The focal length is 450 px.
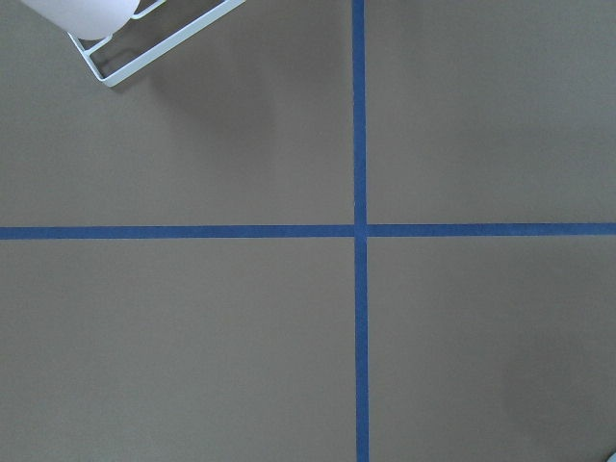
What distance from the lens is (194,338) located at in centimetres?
36.3

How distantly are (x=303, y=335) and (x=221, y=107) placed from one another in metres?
0.197

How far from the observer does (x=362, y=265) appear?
14.17 inches

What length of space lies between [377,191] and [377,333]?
11.4 cm

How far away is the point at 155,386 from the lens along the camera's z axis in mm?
364

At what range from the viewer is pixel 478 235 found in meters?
0.358

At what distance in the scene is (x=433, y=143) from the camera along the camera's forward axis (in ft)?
1.182

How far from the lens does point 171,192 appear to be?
0.366m

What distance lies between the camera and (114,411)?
364 millimetres

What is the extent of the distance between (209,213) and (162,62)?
13.1 centimetres

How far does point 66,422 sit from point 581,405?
1.361 ft

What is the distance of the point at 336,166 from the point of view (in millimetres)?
362

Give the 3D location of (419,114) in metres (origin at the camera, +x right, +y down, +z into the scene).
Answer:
(0.089, -0.096, 0.361)

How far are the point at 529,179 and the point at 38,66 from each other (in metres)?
0.414

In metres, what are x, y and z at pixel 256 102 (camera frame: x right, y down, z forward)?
(-0.042, -0.107, 0.366)

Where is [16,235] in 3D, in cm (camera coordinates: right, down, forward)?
(-24.1, 0.1, 36.9)

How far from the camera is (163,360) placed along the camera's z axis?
1.194 ft

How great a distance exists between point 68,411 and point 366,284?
26.5 cm
